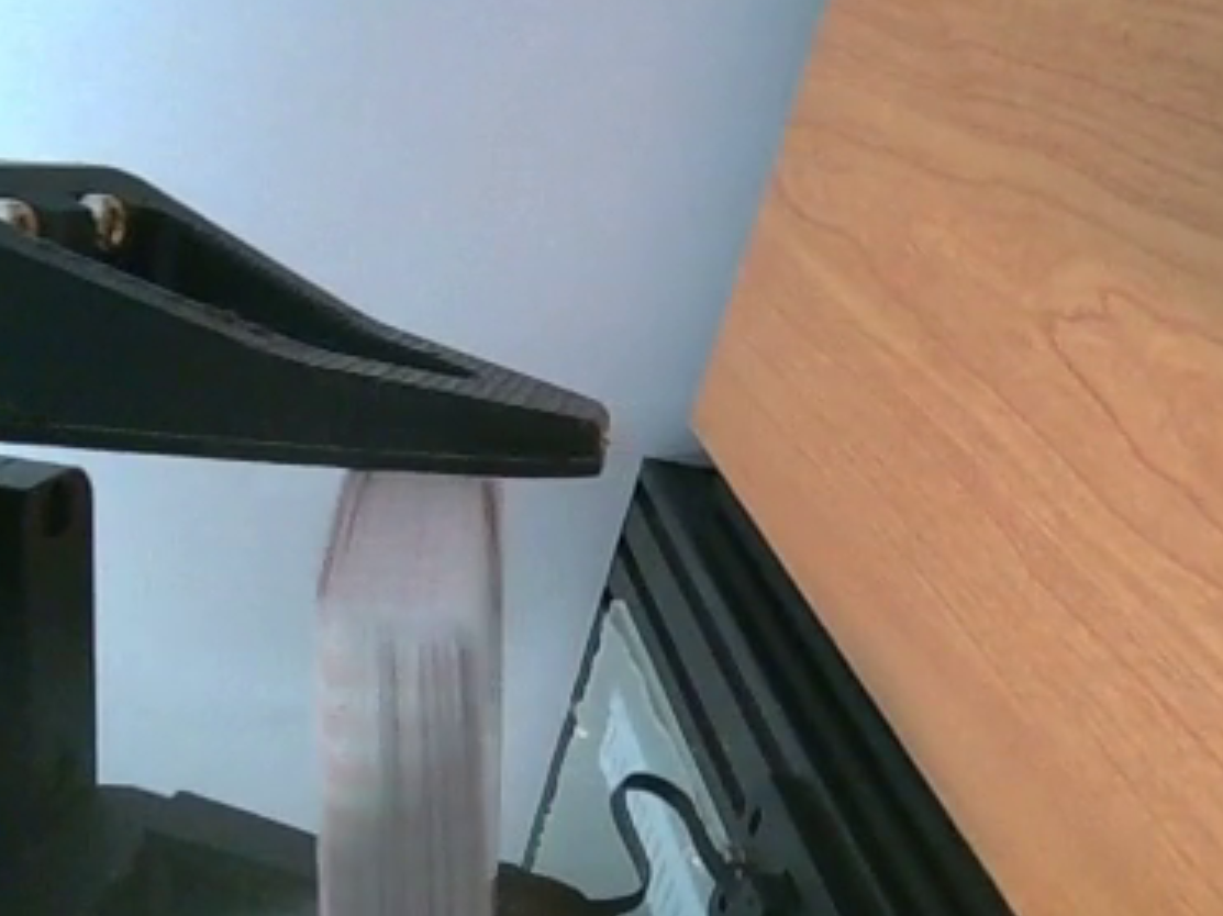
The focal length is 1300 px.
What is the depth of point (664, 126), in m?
0.514
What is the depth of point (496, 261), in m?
0.531
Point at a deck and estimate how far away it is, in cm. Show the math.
Location: (403, 864)
Edges: (318, 879), (492, 879)
Size in pixels = 492 − 318 = 174 px
True size ≈ 1.3 cm
Distance = focal length × true size ÷ size in pixels = 1300 × 1.3 ÷ 174 = 9.7 cm
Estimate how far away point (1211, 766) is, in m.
0.253
